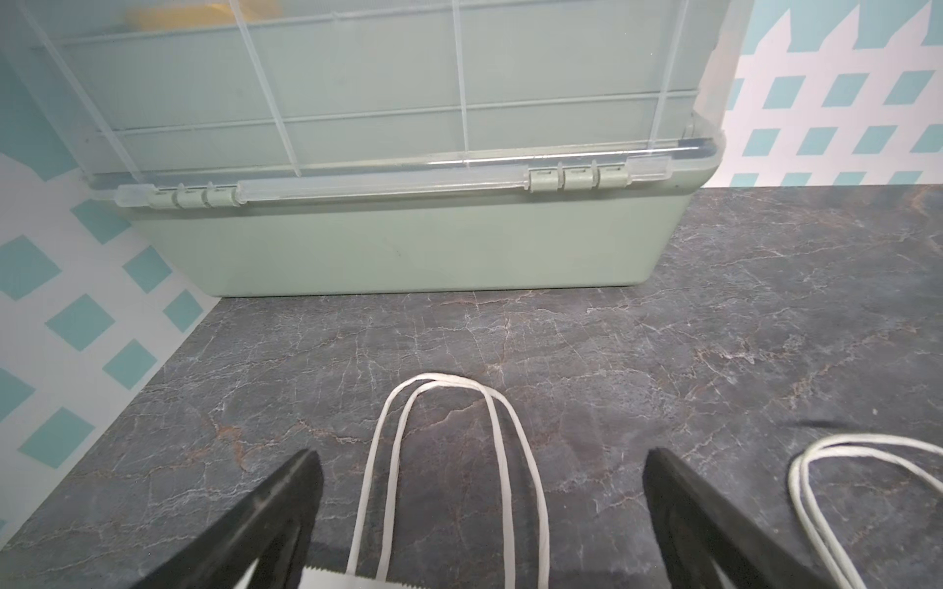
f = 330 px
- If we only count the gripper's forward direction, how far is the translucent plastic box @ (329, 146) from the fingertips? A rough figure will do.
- about 0.15 meters
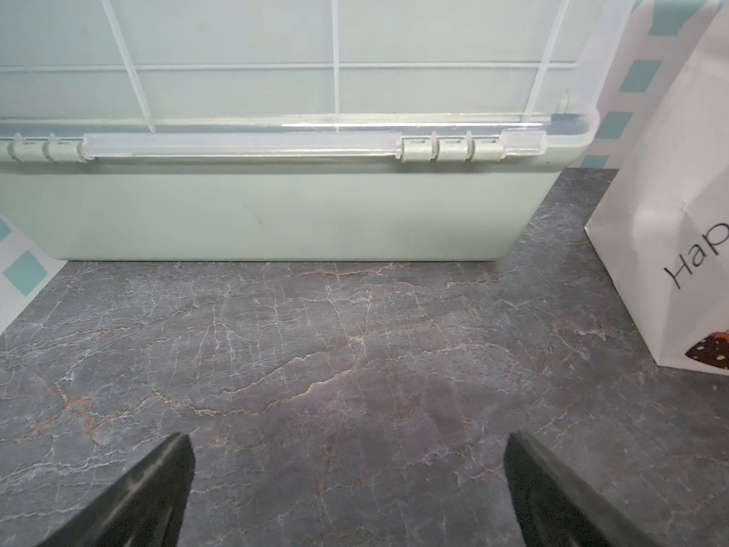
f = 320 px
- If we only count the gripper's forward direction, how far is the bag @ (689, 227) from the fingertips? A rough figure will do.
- about 0.12 meters
